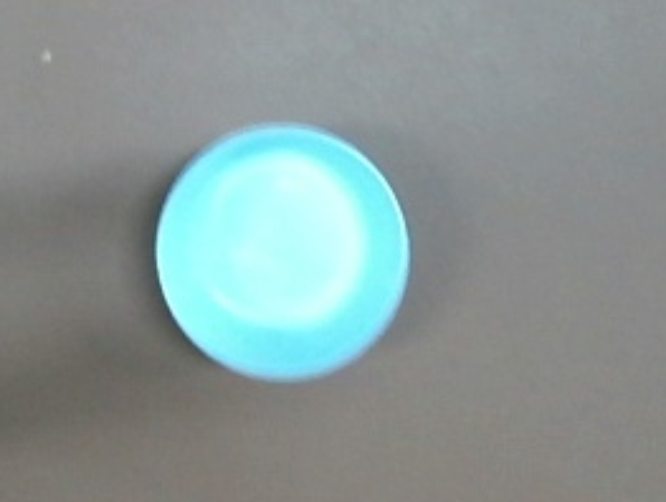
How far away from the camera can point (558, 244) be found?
526 millimetres

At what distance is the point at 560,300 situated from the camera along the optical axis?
1.741 ft

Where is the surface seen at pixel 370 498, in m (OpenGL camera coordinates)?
(0.019, -0.132, -0.537)

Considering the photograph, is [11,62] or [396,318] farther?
[396,318]

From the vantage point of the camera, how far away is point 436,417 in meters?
0.534

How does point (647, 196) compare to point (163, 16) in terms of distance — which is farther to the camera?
point (647, 196)

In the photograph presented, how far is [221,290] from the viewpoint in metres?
0.508

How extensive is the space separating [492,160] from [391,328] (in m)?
0.102

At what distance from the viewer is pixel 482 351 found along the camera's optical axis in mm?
531

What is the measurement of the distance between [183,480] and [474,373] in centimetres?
16.5

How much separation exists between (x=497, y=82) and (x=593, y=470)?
0.702ft

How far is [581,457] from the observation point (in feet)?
1.786

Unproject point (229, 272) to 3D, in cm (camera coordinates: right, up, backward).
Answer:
(-5.4, -1.1, -50.7)

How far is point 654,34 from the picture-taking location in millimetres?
514

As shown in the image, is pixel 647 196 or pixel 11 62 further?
pixel 647 196

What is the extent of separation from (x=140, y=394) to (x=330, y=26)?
8.51 inches

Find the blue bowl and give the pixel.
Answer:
[284, 254]

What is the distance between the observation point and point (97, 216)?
501 mm
